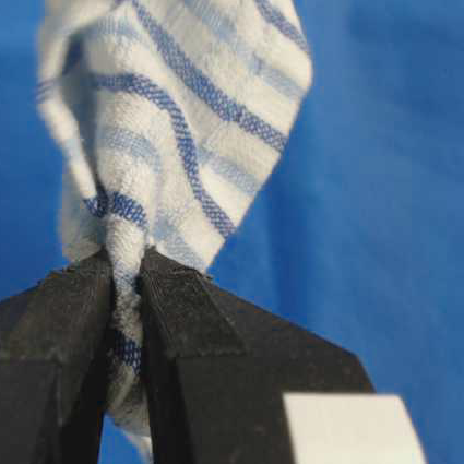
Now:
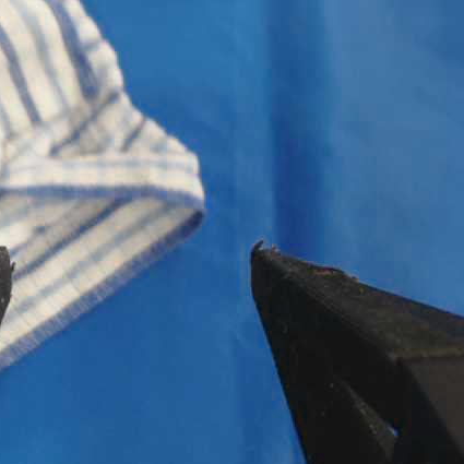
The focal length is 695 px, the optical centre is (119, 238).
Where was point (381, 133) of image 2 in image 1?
[353, 201]
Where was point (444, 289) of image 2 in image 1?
[412, 331]
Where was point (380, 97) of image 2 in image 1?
[351, 170]
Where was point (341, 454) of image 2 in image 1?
on the gripper
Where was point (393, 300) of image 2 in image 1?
on the gripper
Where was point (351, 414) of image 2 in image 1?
on the gripper
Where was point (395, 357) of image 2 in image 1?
on the gripper
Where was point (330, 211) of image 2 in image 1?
[312, 268]
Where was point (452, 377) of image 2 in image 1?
on the gripper
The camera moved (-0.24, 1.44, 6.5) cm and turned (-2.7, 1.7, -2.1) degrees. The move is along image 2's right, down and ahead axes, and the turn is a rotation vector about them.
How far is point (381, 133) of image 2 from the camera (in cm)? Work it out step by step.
In image 1: (353, 201)
Lens distortion: small
With the camera's turn undone = (353, 201) rotated by (2.7, -1.7, 2.1) degrees = (333, 177)
Parallax in x = 333 - 381 = -48 px
Pixels from centre = 333 - 119 = 214 px
Depth = (focal length × move right - pixels from centre × move ahead) / parallax = (695 × (-0.24) - 214 × 6.5) / (-48) = (-166.8 - 1391) / (-48) = -1557.8 / (-48) = 32.5 cm
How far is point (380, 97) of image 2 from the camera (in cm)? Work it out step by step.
In image 1: (351, 170)
Lens distortion: small
With the camera's turn undone = (351, 170) rotated by (2.7, -1.7, 2.1) degrees = (332, 146)
Parallax in y = 146 - 97 = 49 px
Pixels from centre = 146 - 238 = -92 px
Depth = (focal length × move down - pixels from centre × move ahead) / parallax = (695 × 1.44 - (-92) × 6.5) / 49 = (1000.8 - (-598)) / 49 = 1598.8 / 49 = 32.6 cm
